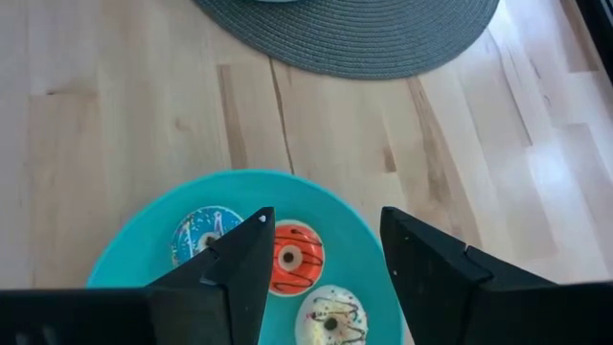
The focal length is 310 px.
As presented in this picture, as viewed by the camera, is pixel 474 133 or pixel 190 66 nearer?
pixel 190 66

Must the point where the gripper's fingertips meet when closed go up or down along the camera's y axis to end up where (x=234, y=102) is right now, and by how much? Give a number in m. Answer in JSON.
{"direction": "up", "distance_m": 0.074}

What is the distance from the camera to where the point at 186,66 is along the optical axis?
9.61 inches

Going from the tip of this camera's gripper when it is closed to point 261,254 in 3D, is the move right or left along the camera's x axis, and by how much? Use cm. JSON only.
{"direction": "left", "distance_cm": 2.2}

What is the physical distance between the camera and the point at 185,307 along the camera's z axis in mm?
42

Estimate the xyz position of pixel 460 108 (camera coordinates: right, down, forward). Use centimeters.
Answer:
(14.4, -5.9, 28.7)

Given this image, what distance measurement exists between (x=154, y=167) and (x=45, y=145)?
0.241ft

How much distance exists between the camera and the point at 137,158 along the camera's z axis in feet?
0.730

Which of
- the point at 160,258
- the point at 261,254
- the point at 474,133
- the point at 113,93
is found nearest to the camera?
the point at 261,254

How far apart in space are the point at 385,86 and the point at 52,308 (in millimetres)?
276

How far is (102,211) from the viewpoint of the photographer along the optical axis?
21.1cm

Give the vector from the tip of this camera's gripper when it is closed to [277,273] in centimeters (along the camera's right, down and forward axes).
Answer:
(-2.8, 4.7, 9.0)

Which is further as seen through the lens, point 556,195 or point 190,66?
point 556,195

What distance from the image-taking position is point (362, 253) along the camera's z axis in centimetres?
22.3

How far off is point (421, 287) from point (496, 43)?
1.077 ft

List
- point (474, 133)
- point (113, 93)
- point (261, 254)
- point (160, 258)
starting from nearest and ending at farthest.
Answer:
point (261, 254) < point (160, 258) < point (113, 93) < point (474, 133)

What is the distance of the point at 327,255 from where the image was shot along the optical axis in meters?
0.229

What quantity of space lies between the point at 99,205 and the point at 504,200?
0.327 metres

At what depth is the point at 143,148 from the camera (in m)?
0.225

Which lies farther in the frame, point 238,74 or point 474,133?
point 474,133

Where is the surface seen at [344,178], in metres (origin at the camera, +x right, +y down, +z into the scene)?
(0.032, 0.005, 0.250)

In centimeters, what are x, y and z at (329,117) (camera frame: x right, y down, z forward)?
(2.0, -4.5, 25.9)

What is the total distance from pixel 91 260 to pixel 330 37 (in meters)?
0.252

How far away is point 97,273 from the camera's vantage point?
0.177 m

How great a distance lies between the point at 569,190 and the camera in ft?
0.966

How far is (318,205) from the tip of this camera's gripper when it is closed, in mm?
112

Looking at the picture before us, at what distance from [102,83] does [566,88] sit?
43.3 cm
